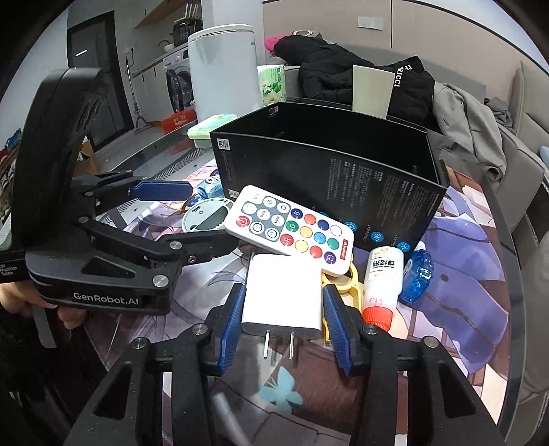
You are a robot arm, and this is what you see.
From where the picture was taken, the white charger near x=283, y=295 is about 10.7 cm away.
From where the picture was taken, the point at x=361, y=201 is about 12.7 cm away.
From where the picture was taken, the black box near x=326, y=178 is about 12.9 cm away.
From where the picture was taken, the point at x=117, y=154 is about 174.1 cm away.
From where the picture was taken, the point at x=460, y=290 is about 12.4 cm away.
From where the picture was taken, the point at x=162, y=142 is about 37.7 cm away.
